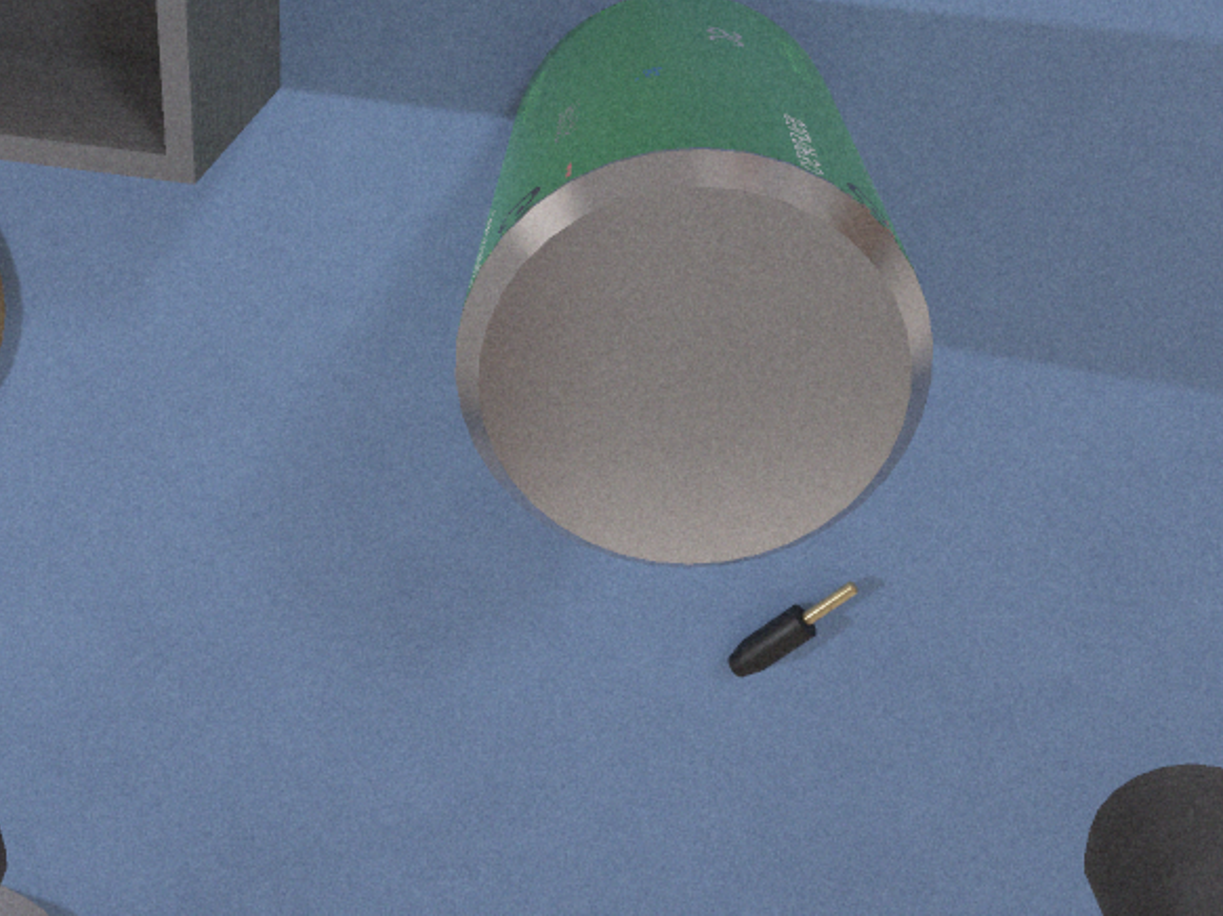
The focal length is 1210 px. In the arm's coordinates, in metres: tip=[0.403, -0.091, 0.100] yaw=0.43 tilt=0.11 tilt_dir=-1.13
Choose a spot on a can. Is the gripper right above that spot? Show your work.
Can: pixel (688, 295)
Going straight down, the gripper lands at: (585, 301)
Offset right in the picture: about 0.015 m
Offset up in the picture: about 0.001 m
Picture right, in the arm's axes = (cos(yaw), sin(yaw)) = (cos(0.43), sin(0.43)) = (0.909, 0.417)
Picture up, in the arm's axes = (-sin(yaw), cos(yaw)) = (-0.417, 0.909)
Move = offset right * picture right + offset up * picture up = 0.015 * (0.909, 0.417) + 0.001 * (-0.417, 0.909) = (0.013, 0.007) m
Goal = tip + move = (0.403, -0.091) + (0.013, 0.007) = (0.416, -0.084) m
Length of the move = sqrt(0.013^2 + 0.007^2) = 0.015 m
Lined up (within 0.02 m)? 0.015 < 0.02, so yes
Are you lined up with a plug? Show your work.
Plug: pixel (784, 633)
Going straight down, the gripper lands at: (585, 301)
Offset right in the picture: about 0.048 m
Offset up in the picture: about -0.152 m
Picture right, in the arm's axes = (cos(yaw), sin(yaw)) = (cos(0.43), sin(0.43)) = (0.909, 0.417)
Picture up, in the arm's axes = (-sin(yaw), cos(yaw)) = (-0.417, 0.909)
Move = offset right * picture right + offset up * picture up = 0.048 * (0.909, 0.417) + (-0.152) * (-0.417, 0.909) = (0.107, -0.118) m
Goal = tip + move = (0.403, -0.091) + (0.107, -0.118) = (0.510, -0.209) m
Length of the move = sqrt(0.107^2 + (-0.118)^2) = 0.159 m
Lined up (within 0.02 m)? 0.159 >= 0.02, so no
